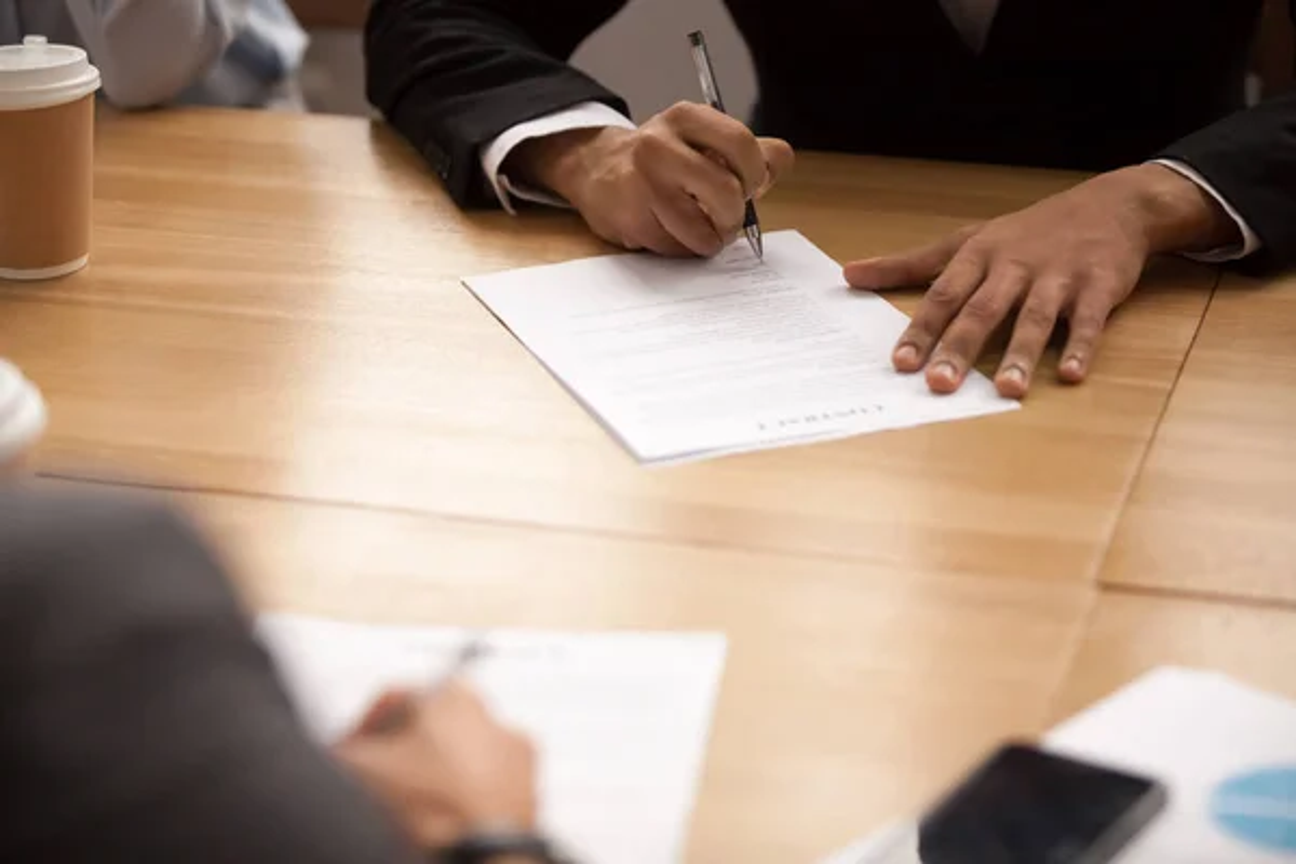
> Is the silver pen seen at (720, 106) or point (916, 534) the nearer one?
That's point (916, 534).
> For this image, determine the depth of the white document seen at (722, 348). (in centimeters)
About 151.2 cm from the camera.
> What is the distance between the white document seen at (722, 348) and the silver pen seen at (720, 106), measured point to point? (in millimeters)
My estimate is 217 mm.
